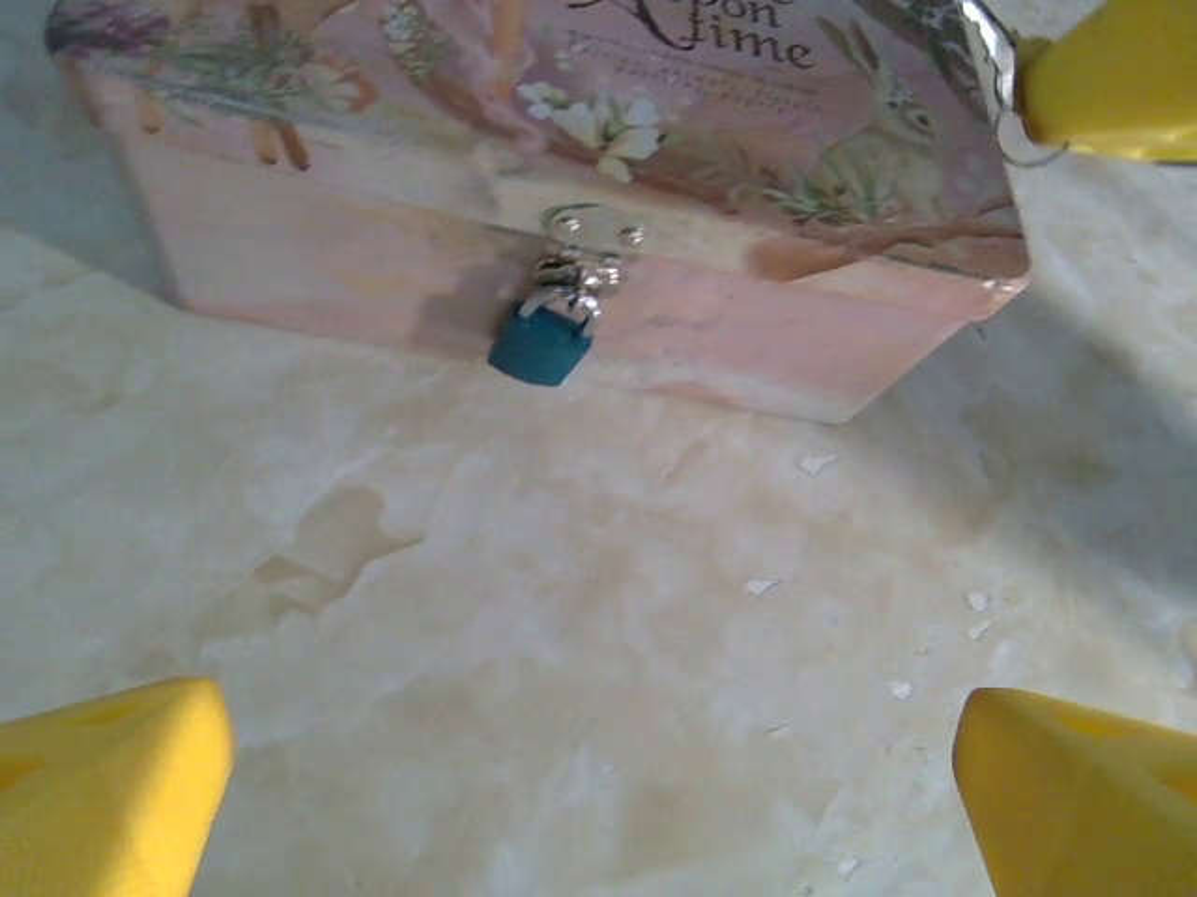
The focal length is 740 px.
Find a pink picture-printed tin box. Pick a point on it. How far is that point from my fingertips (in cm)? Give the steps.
Where the fingertips would meet: at (592, 723), depth ≈ 9.4 cm
Pink picture-printed tin box: at (356, 169), depth ≈ 16.3 cm
Ahead = object depth − fingertip depth = 16.3 − 9.4 = 6.9 cm
Right of the fingertips ≈ -5.2 cm
Down from the fingertips ≈ -9.8 cm
Total distance = √(ahead² + right² + down²) = √(6.9² + (-5.2)² + (-9.8)²) = 13.1 cm
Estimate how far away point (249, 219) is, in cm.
18.4
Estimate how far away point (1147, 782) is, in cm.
6.7
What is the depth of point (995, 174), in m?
0.212
